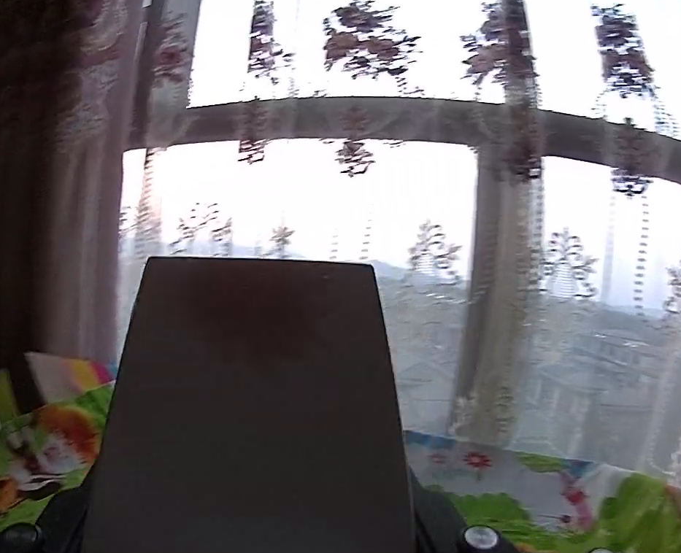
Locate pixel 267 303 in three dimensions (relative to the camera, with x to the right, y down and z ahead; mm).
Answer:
(-18, 7, 107)

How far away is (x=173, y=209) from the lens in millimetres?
805

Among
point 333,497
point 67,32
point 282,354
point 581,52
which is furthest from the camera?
point 581,52

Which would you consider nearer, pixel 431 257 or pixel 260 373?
pixel 260 373

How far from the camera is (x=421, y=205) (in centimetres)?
70.0

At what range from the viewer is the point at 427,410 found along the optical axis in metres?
0.723

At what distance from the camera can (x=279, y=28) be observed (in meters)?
0.736

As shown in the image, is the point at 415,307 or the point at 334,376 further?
the point at 415,307

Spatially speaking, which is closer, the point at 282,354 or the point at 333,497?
the point at 333,497

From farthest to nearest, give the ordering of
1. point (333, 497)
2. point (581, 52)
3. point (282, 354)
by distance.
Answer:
point (581, 52), point (282, 354), point (333, 497)

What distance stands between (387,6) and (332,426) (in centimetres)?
78.3

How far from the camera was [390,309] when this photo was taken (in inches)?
28.17

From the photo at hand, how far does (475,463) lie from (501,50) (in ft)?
2.133

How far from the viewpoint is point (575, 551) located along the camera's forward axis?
16.39 inches

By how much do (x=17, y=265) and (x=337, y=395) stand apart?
660 millimetres

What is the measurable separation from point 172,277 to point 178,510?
0.059m

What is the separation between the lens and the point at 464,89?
69.3cm

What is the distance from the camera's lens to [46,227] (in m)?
0.549

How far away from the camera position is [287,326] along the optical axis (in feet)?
0.340

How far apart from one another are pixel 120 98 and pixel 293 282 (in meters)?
0.727

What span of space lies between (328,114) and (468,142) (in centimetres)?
23.3

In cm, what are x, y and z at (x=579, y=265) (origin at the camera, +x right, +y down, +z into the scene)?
(38.3, -2.8, 64.2)

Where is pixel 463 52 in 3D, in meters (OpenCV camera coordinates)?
(0.226, -0.385, 0.687)
